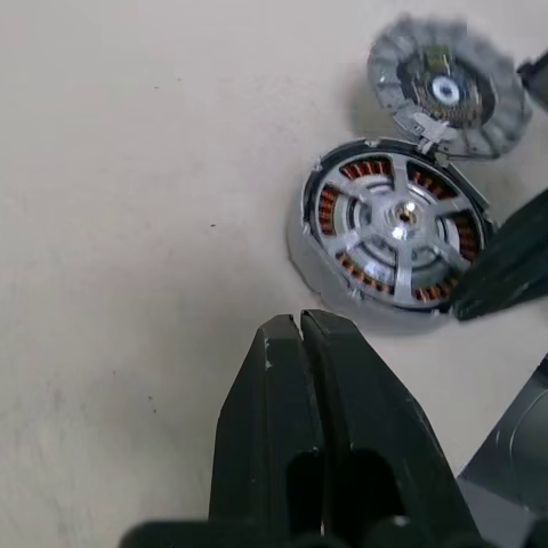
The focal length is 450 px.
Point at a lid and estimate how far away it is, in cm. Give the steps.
Position in the image: (451, 91)
Edges: (378, 37), (517, 140)
Size in pixels = √((517 − 378)² + (140 − 37)²) = 173 px
Physical size ≈ 7.9 cm
Depth = focal length × physical size ÷ size in pixels = 450 × 7.9 ÷ 173 = 20.5 cm
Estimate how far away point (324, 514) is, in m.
0.065
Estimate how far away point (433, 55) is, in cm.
21.2
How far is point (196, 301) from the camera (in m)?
0.173
